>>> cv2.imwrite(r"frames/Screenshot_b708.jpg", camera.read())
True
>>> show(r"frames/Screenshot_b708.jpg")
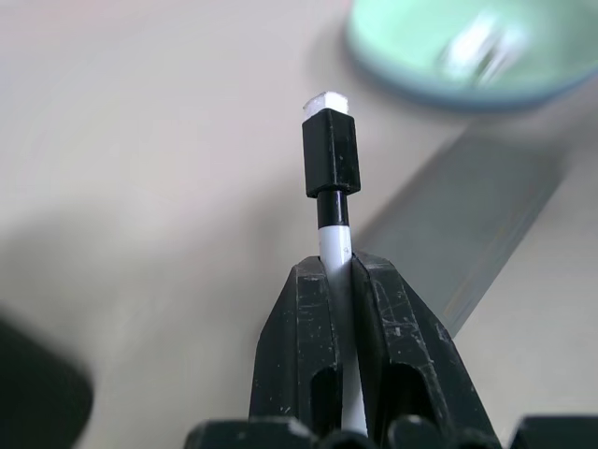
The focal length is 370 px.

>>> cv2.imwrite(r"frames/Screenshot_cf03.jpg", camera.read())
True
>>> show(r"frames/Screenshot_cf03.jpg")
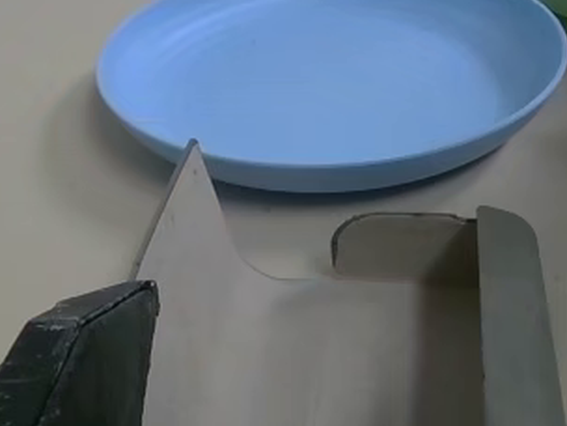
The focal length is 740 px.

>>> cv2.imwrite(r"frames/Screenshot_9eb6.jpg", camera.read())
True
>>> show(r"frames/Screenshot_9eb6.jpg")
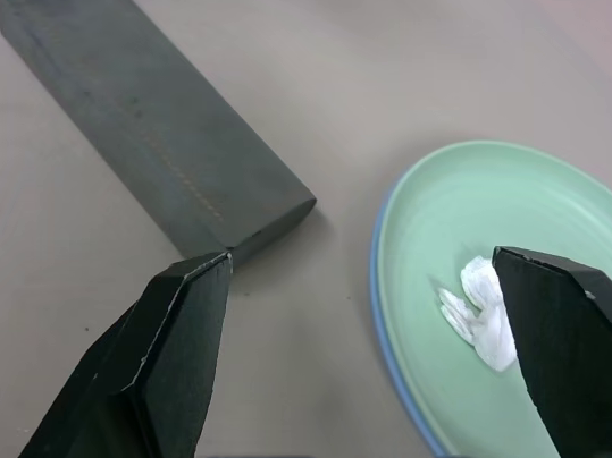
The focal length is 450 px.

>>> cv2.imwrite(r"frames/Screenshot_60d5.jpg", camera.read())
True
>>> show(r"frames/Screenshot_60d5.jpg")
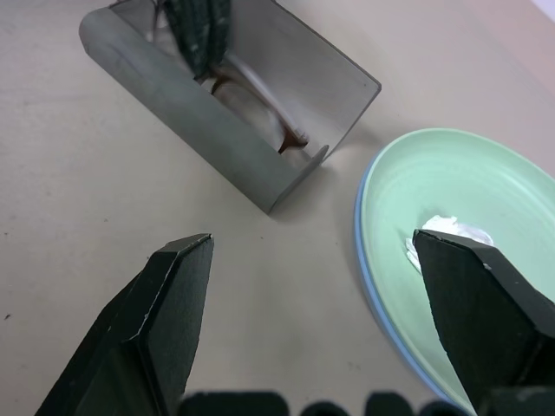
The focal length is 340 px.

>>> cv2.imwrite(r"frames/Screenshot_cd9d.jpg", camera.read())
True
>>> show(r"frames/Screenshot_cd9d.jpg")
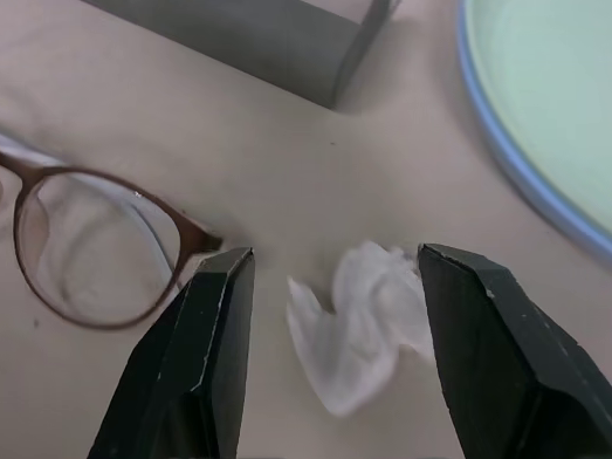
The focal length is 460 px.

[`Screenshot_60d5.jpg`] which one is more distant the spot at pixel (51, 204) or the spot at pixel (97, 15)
the spot at pixel (97, 15)
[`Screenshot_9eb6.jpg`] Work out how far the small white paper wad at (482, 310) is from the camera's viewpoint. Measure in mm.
214 mm
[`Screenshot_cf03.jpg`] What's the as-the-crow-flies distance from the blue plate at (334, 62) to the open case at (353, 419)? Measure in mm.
185 mm
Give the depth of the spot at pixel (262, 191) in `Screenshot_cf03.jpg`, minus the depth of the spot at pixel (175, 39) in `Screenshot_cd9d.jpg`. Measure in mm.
75 mm
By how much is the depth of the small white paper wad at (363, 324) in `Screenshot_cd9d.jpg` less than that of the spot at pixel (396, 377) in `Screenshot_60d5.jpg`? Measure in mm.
29 mm
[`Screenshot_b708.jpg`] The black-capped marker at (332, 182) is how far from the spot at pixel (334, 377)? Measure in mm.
54 mm
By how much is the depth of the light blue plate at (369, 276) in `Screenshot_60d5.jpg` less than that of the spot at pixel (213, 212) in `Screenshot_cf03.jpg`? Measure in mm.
47 mm
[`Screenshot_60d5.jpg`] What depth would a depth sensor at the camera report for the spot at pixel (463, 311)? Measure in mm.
78 mm
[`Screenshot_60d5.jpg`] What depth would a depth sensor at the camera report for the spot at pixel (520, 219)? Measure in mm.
261 mm
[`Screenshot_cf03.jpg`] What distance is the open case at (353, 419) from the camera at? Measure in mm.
183 mm
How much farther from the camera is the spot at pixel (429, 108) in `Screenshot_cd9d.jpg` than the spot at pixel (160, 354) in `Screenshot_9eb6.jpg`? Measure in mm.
117 mm
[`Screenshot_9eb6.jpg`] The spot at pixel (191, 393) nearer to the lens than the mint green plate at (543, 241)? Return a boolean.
true
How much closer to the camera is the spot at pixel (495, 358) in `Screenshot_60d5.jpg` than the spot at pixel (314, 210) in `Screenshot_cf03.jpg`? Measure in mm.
175 mm
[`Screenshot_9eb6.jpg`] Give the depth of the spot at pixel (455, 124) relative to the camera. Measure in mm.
293 mm
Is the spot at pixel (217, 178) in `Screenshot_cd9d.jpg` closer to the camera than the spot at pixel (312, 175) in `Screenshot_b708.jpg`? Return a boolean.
false
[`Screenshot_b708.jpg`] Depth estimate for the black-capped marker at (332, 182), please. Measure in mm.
101 mm
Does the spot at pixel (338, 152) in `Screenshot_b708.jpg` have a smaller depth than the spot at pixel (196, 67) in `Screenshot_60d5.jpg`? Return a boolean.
true
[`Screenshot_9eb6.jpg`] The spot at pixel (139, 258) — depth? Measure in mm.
178 mm
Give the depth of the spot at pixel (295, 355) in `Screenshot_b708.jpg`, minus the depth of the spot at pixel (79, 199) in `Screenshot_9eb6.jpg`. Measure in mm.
-119 mm
